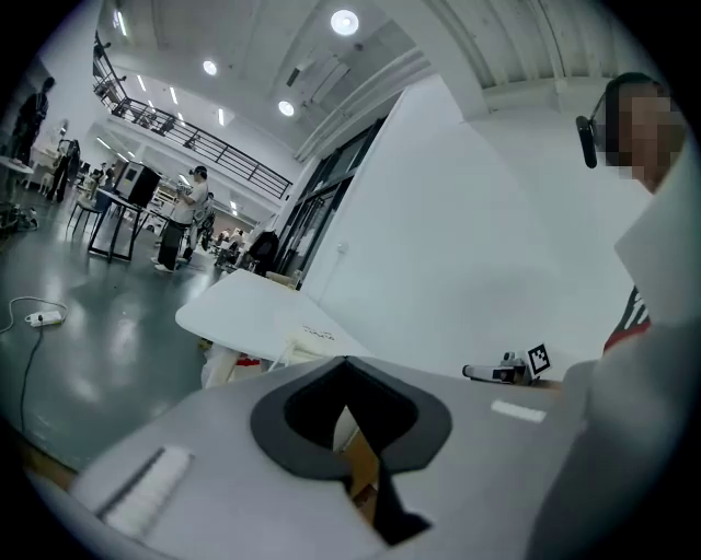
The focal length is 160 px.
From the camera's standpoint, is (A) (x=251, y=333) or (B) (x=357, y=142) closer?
(A) (x=251, y=333)

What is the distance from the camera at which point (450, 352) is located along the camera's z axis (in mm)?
526

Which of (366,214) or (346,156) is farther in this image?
(346,156)

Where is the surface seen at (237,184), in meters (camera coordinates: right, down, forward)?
(-3.853, -3.237, 4.704)

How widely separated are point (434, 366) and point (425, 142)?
160.7 cm

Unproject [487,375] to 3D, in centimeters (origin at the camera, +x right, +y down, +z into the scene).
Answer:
(27.7, 19.6, 23.6)

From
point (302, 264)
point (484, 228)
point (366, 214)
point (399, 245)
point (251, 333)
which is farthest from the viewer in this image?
point (302, 264)

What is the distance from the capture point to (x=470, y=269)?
584 millimetres

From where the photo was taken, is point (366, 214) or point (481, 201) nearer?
point (481, 201)

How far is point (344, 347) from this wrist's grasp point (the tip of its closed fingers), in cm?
46.8

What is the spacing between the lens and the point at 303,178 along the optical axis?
16.885 ft

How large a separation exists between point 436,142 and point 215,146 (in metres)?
7.563

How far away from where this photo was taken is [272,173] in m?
5.638

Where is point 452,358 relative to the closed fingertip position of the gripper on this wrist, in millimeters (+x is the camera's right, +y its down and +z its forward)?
(383, 251, 403)

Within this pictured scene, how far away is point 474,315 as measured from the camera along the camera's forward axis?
514 millimetres

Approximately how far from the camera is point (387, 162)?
4.536ft

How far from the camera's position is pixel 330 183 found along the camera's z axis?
3.142m

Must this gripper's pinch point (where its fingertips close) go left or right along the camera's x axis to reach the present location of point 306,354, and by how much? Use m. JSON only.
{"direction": "left", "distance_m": 0.114}

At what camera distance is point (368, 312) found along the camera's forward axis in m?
0.905

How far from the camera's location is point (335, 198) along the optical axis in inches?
107.86

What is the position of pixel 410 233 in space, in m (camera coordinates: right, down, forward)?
(0.363, -0.248, 0.901)

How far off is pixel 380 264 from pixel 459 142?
1039 millimetres

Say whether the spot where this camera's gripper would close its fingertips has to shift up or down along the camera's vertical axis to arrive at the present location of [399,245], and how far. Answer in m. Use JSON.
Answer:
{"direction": "up", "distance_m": 0.235}

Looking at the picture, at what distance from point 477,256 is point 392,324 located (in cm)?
48.5

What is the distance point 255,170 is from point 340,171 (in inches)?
155.51

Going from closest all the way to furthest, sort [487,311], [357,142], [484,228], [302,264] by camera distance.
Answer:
1. [487,311]
2. [484,228]
3. [302,264]
4. [357,142]

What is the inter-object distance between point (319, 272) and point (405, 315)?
0.930 meters
